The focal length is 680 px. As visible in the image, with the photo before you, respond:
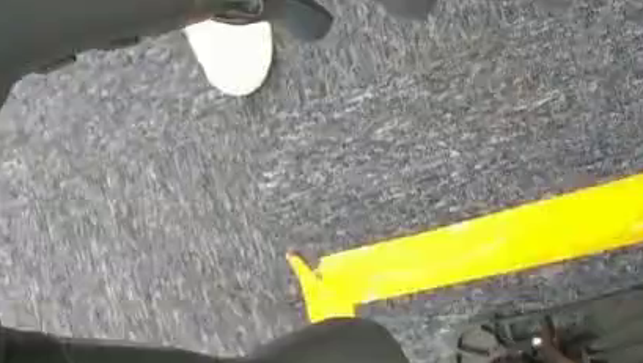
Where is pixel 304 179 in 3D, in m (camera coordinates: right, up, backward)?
(-0.017, 0.003, -0.780)

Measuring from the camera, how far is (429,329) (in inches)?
27.86

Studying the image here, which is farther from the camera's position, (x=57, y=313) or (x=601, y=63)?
(x=57, y=313)

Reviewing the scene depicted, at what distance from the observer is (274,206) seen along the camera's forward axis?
2.646 feet

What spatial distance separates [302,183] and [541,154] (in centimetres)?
28.0

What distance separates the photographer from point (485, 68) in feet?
2.132

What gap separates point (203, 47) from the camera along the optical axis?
32.59 inches

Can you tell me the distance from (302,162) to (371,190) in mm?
94

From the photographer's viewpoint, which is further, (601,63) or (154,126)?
(154,126)

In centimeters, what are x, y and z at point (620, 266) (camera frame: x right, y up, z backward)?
(27.5, -7.9, -59.3)

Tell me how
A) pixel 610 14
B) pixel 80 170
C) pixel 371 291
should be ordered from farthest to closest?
pixel 80 170, pixel 371 291, pixel 610 14

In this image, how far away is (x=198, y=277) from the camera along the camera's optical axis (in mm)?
879

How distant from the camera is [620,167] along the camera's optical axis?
1.923 ft

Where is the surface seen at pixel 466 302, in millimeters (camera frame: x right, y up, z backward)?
(149, -123, -681)

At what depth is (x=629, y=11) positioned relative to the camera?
0.570m

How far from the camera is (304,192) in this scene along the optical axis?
0.782 m

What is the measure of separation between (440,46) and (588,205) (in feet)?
0.709

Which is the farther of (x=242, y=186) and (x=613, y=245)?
(x=242, y=186)

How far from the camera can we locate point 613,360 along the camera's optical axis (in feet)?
1.922

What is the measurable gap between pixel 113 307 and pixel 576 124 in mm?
669

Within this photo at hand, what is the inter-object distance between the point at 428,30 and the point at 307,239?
0.275 m

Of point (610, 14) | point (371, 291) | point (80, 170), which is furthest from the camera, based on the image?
point (80, 170)

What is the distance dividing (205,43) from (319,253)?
0.945ft
